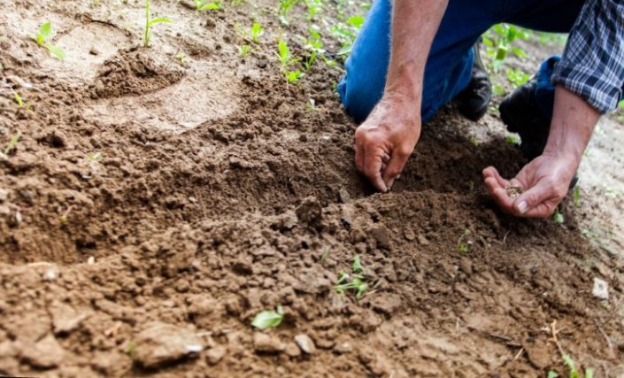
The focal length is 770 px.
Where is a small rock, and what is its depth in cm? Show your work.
Position in the image: (165, 344)
Edge pixels: (134, 350), (200, 340)
Span in pixels = sqrt((200 - 134)^2 + (350 - 340)^2) = 67 px
Actual span: about 7.5 cm
Distance from the camera = focal length * actual span / span in pixels = 770 * 7.5 / 67 = 86.2 cm
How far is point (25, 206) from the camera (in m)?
0.96
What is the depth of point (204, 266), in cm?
96.6
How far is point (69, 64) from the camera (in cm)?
118.6
